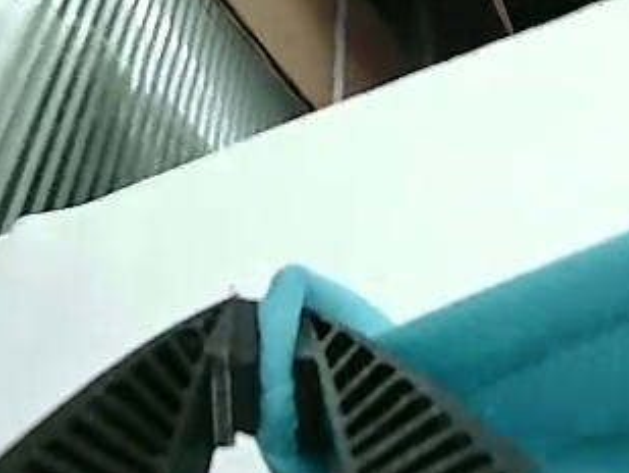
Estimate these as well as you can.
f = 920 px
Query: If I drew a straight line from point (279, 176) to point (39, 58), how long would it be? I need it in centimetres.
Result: 56.4 centimetres
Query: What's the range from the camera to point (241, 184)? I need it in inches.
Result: 24.9 inches
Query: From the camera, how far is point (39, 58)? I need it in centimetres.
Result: 106.6 centimetres
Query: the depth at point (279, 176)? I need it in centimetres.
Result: 61.8 centimetres
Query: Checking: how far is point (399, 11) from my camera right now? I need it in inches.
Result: 80.1 inches
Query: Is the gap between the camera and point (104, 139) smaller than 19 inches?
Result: no
